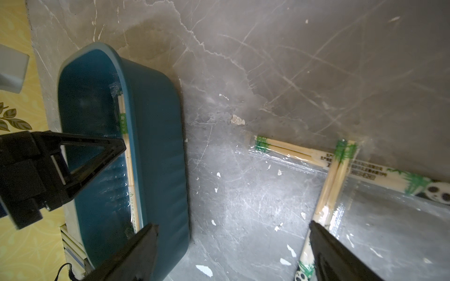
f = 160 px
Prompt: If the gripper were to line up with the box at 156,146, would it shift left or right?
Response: Left.

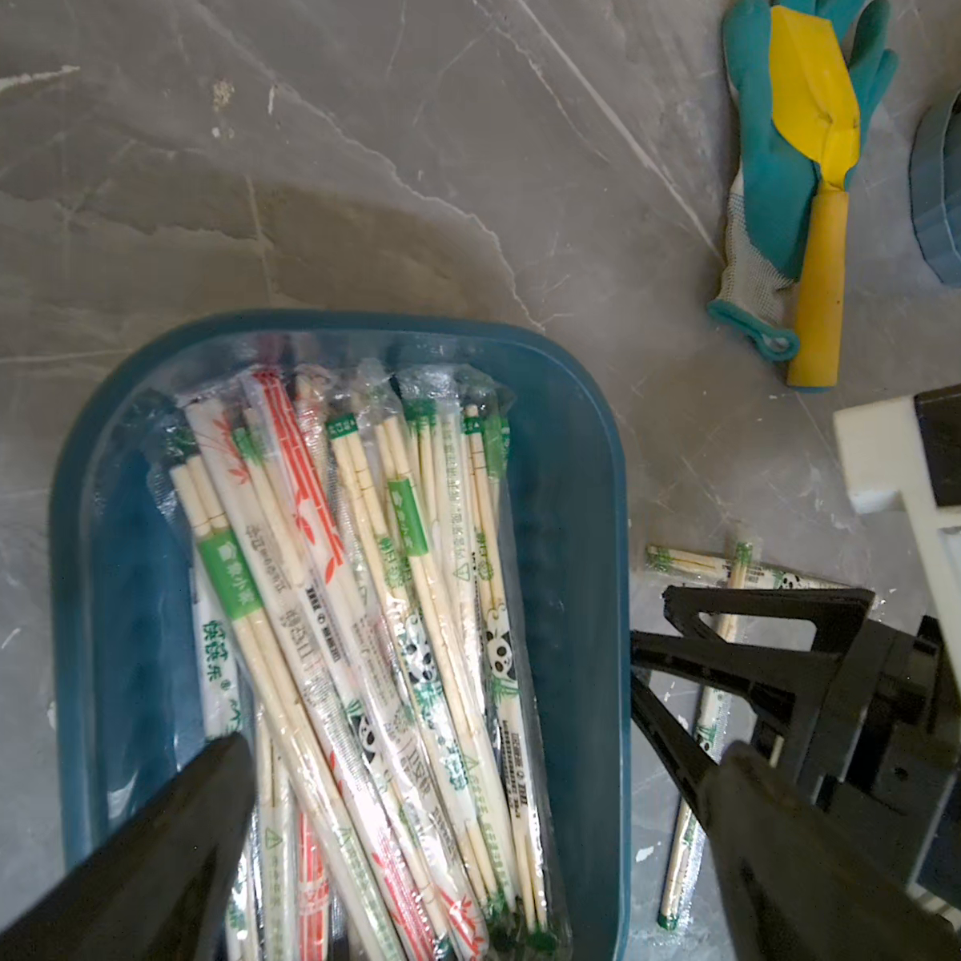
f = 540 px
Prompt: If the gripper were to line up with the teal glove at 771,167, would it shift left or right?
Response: Right.

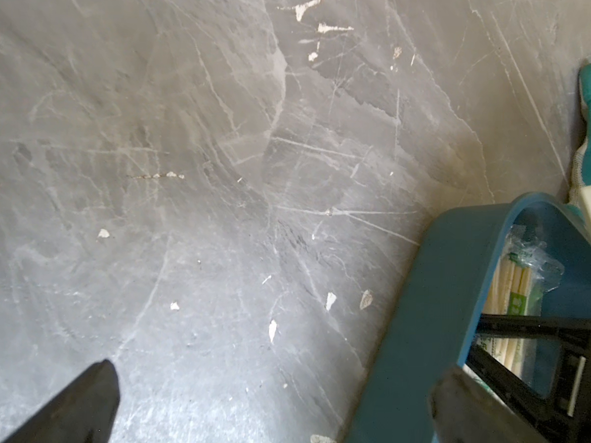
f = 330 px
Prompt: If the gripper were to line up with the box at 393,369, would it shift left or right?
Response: Right.

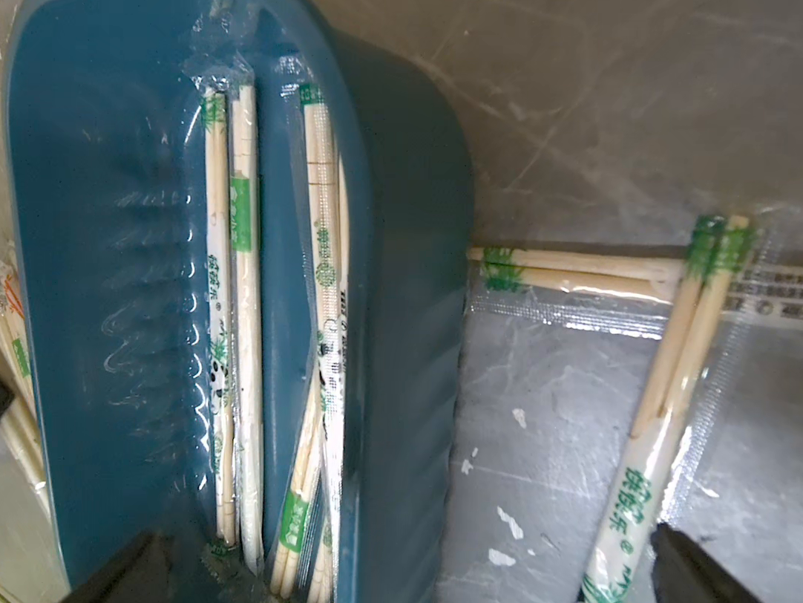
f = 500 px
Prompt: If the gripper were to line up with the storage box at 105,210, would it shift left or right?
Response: Left.

